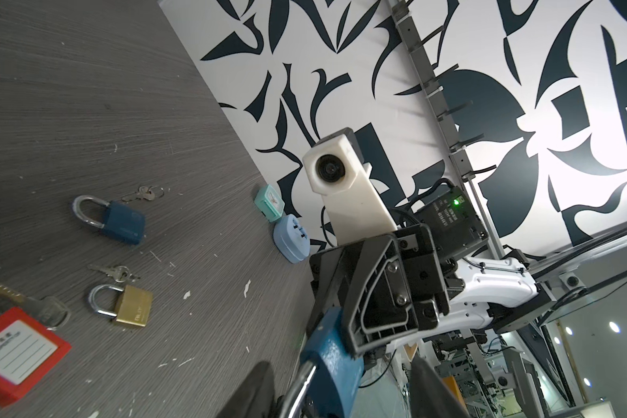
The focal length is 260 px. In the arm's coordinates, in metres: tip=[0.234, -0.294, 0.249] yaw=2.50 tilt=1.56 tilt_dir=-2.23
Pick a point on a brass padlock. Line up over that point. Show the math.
Brass padlock: pixel (133, 307)
Going straight down, the gripper lands at: (310, 390)
Gap right in the image ≈ -0.022 m
Gap up in the image ≈ 0.138 m
Image right, in the arm's axes = (cos(yaw), sin(yaw)) = (cos(2.50), sin(2.50)) = (-0.801, 0.598)
Image up, in the arm's axes = (-sin(yaw), cos(yaw)) = (-0.598, -0.801)
Move = gap right * image right + gap up * image up = -0.022 * (-0.801, 0.598) + 0.138 * (-0.598, -0.801) = (-0.065, -0.124) m
Goal = tip + move = (0.234, -0.294) + (-0.065, -0.124) = (0.169, -0.418) m
Length of the move = sqrt((-0.065)^2 + (-0.124)^2) = 0.140 m
Already lined up (within 0.02 m)? 0.140 >= 0.02, so no
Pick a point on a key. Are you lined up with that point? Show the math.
Key: pixel (25, 302)
Going straight down, the gripper lands at: (310, 390)
Gap right in the image ≈ -0.082 m
Gap up in the image ≈ 0.098 m
Image right, in the arm's axes = (cos(yaw), sin(yaw)) = (cos(2.50), sin(2.50)) = (-0.801, 0.598)
Image up, in the arm's axes = (-sin(yaw), cos(yaw)) = (-0.598, -0.801)
Move = gap right * image right + gap up * image up = -0.082 * (-0.801, 0.598) + 0.098 * (-0.598, -0.801) = (0.007, -0.128) m
Goal = tip + move = (0.234, -0.294) + (0.007, -0.128) = (0.241, -0.422) m
Length of the move = sqrt(0.007^2 + (-0.128)^2) = 0.128 m
Lined up (within 0.02 m)? 0.128 >= 0.02, so no
